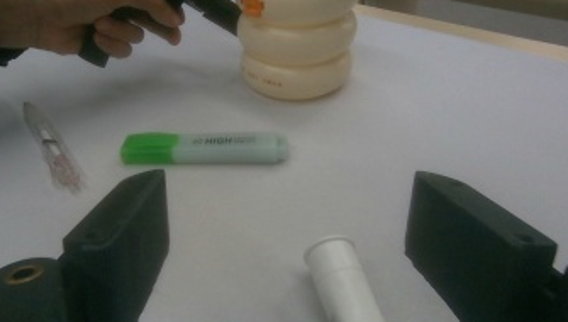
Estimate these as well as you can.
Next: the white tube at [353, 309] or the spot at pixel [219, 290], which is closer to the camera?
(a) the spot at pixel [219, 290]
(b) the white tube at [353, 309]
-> b
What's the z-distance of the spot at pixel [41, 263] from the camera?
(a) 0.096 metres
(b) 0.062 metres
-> b
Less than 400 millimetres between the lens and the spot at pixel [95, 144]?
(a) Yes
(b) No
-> a
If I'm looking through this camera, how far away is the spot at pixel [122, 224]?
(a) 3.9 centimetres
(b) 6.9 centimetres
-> b
